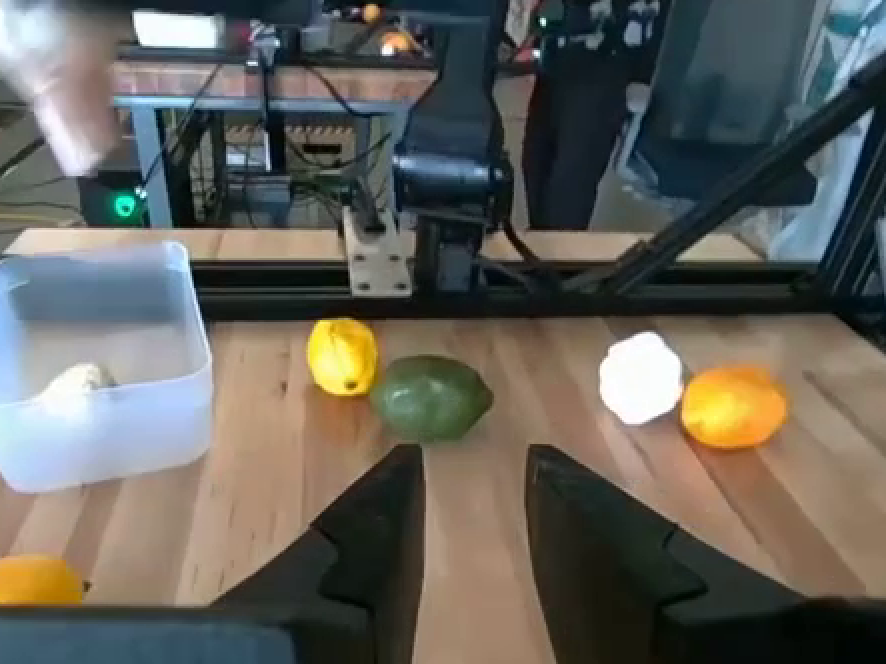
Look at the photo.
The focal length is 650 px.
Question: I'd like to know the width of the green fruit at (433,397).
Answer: 0.062 m

